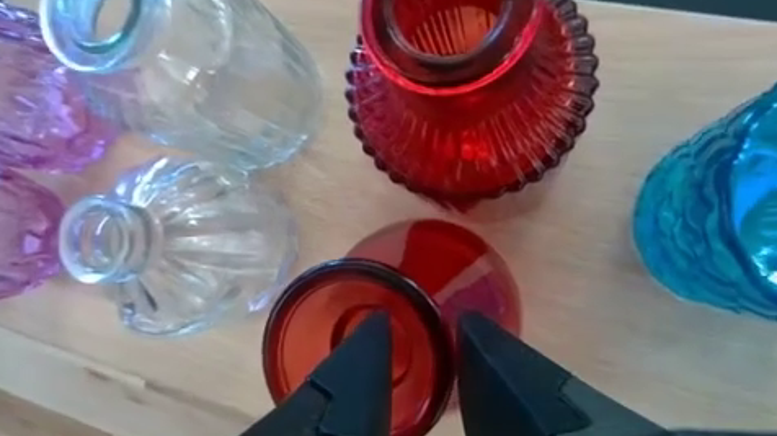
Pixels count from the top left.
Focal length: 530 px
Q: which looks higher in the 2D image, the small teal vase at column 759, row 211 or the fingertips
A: the small teal vase at column 759, row 211
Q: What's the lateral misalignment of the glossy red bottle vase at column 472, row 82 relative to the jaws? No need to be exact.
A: right by 6mm
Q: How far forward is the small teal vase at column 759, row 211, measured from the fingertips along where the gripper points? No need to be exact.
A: 14mm
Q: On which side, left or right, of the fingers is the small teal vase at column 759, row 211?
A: right
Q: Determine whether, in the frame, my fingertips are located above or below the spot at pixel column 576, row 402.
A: above
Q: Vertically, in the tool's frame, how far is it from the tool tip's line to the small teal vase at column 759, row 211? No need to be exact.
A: up by 22mm
